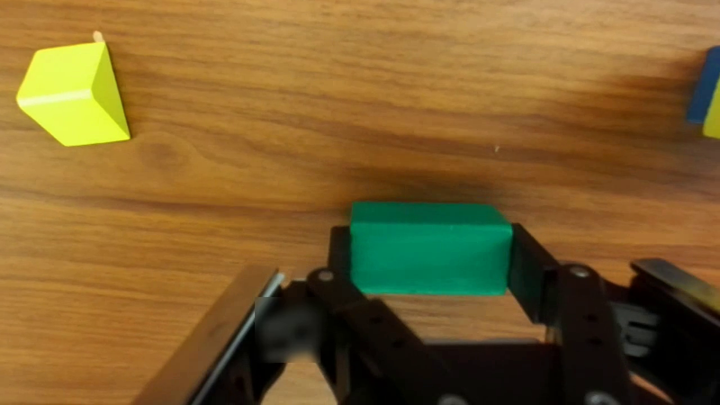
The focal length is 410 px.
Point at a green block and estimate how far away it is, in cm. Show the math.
Location: (430, 259)
Opposite edges: (430, 294), (432, 203)
Span in pixels = √((432 - 430)² + (294 - 203)²) = 91 px
Real span ≈ 3.7 cm
Distance from the camera = focal length · real span / span in pixels = 410 · 3.7 / 91 = 16.7 cm
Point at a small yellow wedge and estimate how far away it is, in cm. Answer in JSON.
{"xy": [76, 99], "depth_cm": 15.2}
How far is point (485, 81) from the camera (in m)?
0.166
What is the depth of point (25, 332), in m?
0.206
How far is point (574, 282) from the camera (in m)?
0.116
